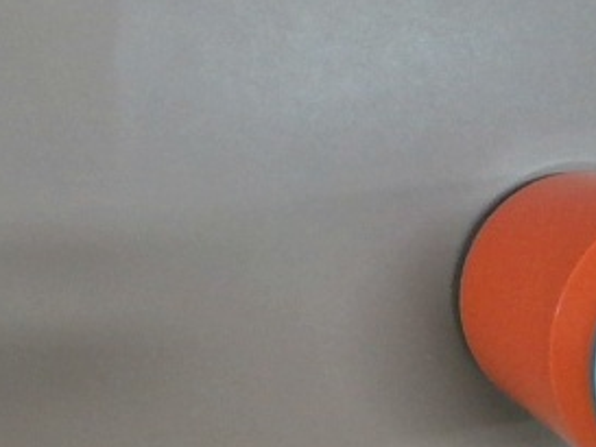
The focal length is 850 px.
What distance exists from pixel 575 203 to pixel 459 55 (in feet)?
0.484

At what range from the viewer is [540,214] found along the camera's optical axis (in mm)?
566

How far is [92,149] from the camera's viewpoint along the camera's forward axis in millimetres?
607

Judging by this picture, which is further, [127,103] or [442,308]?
[442,308]

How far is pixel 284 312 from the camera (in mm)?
637

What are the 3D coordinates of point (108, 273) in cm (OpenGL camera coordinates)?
(-14.1, -3.7, -62.0)

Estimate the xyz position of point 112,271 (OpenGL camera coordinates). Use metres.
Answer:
(-0.138, -0.036, -0.620)

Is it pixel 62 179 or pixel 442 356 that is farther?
pixel 442 356

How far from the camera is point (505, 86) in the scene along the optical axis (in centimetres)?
63.3

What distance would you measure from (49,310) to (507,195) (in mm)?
351

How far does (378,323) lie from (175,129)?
0.686 feet

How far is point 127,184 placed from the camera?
61.3 centimetres

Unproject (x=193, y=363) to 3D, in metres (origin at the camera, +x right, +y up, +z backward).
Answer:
(-0.079, -0.104, -0.635)

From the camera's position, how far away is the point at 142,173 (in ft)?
2.012

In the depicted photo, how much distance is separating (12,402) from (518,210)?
39.3cm

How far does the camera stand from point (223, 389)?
0.640m

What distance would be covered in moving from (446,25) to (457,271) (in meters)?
0.182

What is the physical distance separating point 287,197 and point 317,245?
0.042 meters

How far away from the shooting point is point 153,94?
1.990ft

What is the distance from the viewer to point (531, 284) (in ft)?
1.734
